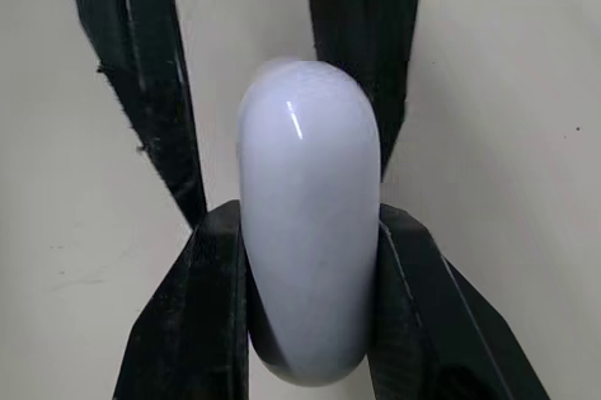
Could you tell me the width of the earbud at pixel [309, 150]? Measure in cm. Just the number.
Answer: 1.9
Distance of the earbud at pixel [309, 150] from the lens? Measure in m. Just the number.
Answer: 0.065
